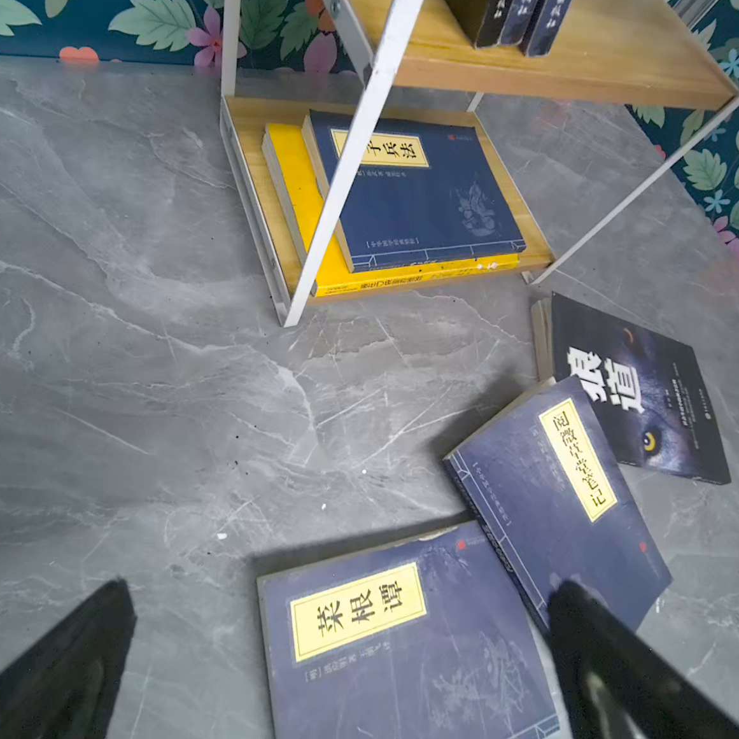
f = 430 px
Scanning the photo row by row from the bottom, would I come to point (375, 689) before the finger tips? Yes.
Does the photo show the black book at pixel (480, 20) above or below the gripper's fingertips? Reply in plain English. The black book at pixel (480, 20) appears above the gripper's fingertips in the photo.
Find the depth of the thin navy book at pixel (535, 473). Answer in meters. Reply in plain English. Roughly 0.340 metres from the viewpoint.
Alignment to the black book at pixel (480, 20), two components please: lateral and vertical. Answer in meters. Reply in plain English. Just 0.057 metres right and 0.127 metres up.
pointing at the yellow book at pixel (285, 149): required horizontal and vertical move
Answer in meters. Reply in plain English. Move 0.049 metres left and 0.075 metres up to align with the yellow book at pixel (285, 149).
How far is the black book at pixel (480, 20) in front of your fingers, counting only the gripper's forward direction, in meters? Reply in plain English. I'd say 0.162 metres.
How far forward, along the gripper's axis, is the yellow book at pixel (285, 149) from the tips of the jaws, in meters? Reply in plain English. Approx. 0.312 metres.
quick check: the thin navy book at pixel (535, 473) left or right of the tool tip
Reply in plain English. Confirmed: right.
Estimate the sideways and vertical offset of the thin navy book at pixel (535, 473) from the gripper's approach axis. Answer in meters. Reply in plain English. The alignment correction needed for the thin navy book at pixel (535, 473) in the gripper frame is 0.150 metres right and 0.141 metres down.
